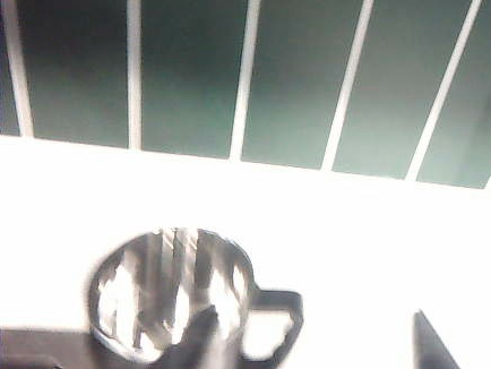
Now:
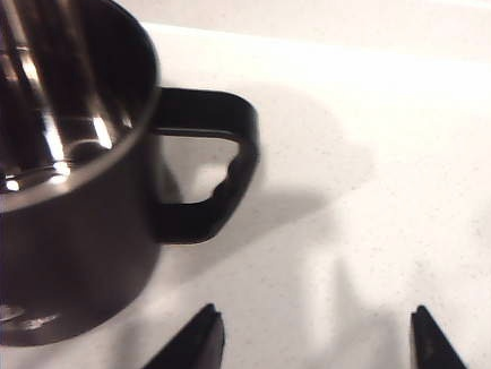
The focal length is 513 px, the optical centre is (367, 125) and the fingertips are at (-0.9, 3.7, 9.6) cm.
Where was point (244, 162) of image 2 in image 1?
[296, 327]
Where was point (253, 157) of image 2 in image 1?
[300, 323]
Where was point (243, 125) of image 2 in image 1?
[295, 305]
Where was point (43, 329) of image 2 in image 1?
out of view
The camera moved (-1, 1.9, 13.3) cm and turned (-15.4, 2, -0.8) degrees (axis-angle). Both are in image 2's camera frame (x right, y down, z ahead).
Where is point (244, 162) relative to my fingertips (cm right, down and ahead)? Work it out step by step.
In image 1: (296, 327)
Lens distortion: small
With the camera's turn undone = (296, 327) rotated by (15.4, -2, 0.8) degrees = (281, 179)
Parallax in x = 281 - 244 = 37 px
Pixels from centre = 281 - 367 = -86 px
Depth = (focal length · move right - pixels from centre · move ahead) / parallax = (513 · (-1) - (-86) · 13.3) / 37 = (-513 - (-1143.8)) / 37 = 630.8 / 37 = 17.0 cm
Right of the camera = (x - centre x) · depth / focal length = (244 - 367) · 17.0 / 513 = -4.1 cm
Down from the camera = (y - centre y) · depth / focal length = (162 - 125) · 17.0 / 513 = 1.2 cm
From the fingertips = (right, down, depth) - fingertips = (-4.1, 1.2, 17.0) - (-0.9, 3.7, 9.6) = (-3.2, -2.5, 7.4) cm
Between the fingers? no
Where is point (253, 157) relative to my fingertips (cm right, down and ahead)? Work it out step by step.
In image 1: (300, 323)
Lens distortion: small, but there's too little parallax to triangulate reliably
Depth by eye ≈ 17.6 cm
Right of the camera = (x - centre x) · depth / focal length = (253 - 367) · 17.6 / 513 = -3.9 cm
Down from the camera = (y - centre y) · depth / focal length = (157 - 125) · 17.6 / 513 = 1.1 cm
From the fingertips = (right, down, depth) - fingertips = (-3.9, 1.1, 17.6) - (-0.9, 3.7, 9.6) = (-3.0, -2.6, 8.0) cm
Between the fingers? no
